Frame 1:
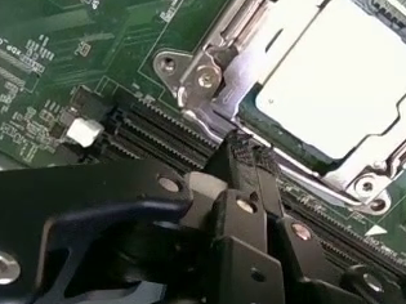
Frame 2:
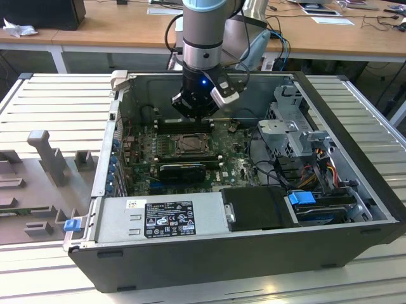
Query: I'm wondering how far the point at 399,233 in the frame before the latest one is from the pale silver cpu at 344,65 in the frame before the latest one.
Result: 7.7 cm
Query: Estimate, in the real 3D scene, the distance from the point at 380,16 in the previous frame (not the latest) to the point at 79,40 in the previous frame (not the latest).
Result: 9.4 cm
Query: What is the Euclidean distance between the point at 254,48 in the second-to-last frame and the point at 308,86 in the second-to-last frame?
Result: 2.1 cm
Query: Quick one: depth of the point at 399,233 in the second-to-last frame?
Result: 19.8 cm
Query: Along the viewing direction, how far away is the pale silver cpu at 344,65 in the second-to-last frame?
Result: 16.1 cm
